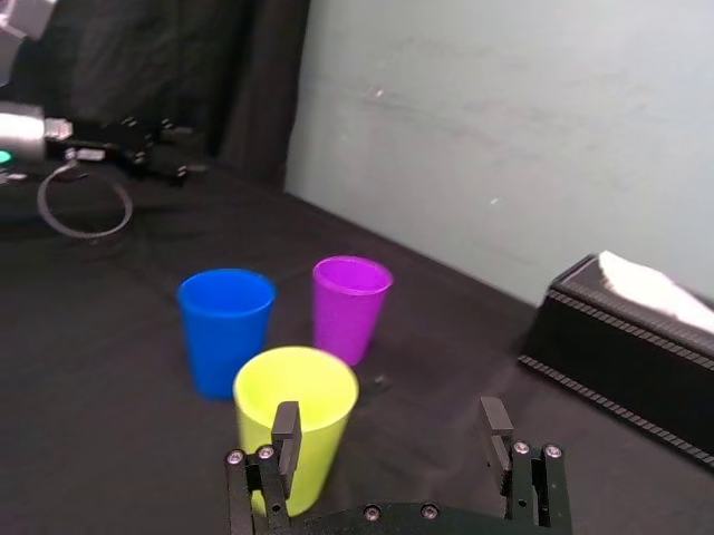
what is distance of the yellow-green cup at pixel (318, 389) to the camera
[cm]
roughly 26.6 centimeters
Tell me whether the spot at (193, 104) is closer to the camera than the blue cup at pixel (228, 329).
no
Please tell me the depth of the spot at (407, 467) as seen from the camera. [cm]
roughly 29.9 centimeters
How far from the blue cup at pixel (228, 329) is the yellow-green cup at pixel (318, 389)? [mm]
roughly 72 millimeters
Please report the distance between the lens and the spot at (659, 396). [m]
roughly 0.350 meters
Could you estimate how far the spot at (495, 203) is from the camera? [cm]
roughly 81.9 centimeters
